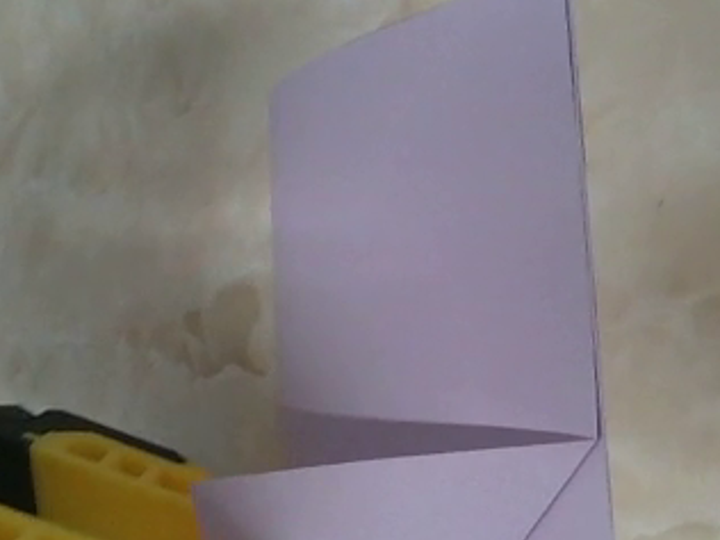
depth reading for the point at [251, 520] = 21.4 centimeters
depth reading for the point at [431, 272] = 20.4 centimeters
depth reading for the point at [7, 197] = 40.0 centimeters
